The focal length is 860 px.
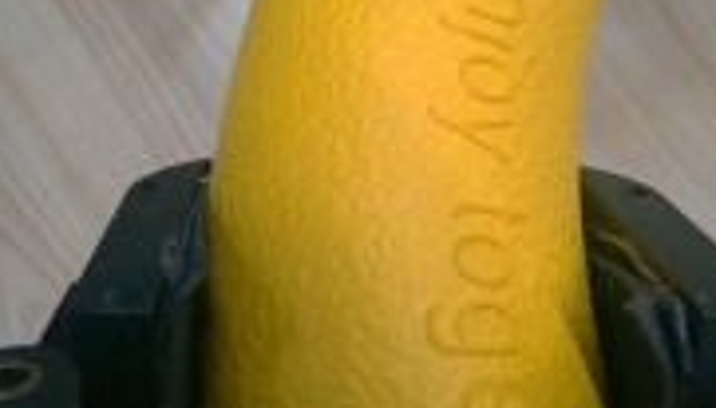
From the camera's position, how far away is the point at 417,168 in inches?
2.99

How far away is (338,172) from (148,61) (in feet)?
0.727

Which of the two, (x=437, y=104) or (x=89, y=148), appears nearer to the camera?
(x=437, y=104)

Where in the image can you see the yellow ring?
[409,200]

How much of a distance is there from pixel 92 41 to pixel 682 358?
0.252 meters

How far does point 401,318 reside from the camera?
0.073 metres

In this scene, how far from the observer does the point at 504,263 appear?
0.076 metres

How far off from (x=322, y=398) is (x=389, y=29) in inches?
1.31

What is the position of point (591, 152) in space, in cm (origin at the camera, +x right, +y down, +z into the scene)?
(7.0, -1.6, 26.3)

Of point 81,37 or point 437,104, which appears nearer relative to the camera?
point 437,104

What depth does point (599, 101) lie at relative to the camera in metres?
0.268

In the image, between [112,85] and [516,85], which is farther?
[112,85]

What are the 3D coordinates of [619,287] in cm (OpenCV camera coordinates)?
(2.4, 0.8, 8.1)

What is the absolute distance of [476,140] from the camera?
0.078m

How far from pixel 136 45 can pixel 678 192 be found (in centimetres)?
17.8

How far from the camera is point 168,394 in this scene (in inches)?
2.86

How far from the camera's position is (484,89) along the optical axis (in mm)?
79

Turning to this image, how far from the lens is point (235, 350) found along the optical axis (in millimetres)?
79
